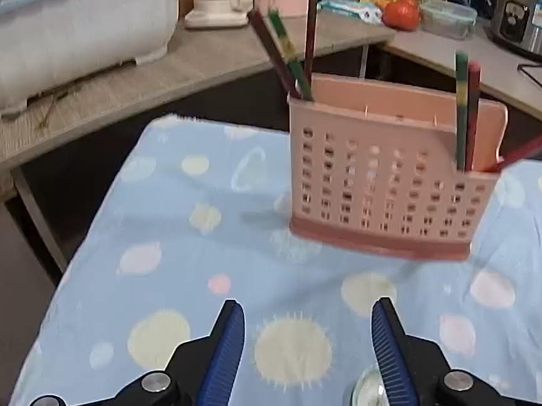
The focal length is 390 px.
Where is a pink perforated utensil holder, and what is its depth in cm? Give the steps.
Location: (388, 183)
Edge pixels: (291, 154), (495, 184)
Size in pixels = √((495 - 291)² + (184 - 154)²) = 206 px
Actual size ≈ 18.0 cm
Distance = focal length × actual size / size in pixels = 390 × 18.0 / 206 = 34.1 cm
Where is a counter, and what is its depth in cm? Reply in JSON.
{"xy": [156, 83], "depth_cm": 52.6}
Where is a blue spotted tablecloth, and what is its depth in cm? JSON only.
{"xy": [193, 277], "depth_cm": 33.5}
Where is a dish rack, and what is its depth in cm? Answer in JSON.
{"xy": [68, 14], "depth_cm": 42.5}
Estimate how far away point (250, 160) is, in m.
0.464
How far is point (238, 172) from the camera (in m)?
0.451
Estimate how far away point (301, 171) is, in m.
0.344
